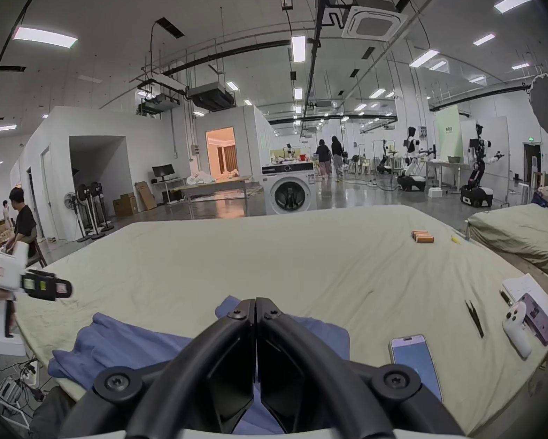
How far is the point at <208, 102> away from the point at <173, 99> (metres)? A rough figure will do. -> 1.3 metres
How far back from the lens is the point at <208, 102> (metres)? A rough figure will do. -> 5.6 metres
camera to the point at <138, 163> distance pls
Use metres. A rough figure will do. -> 5.0 metres
Which is more close to camera, the point at <154, 281> or the point at <173, 99>? -> the point at <154, 281>
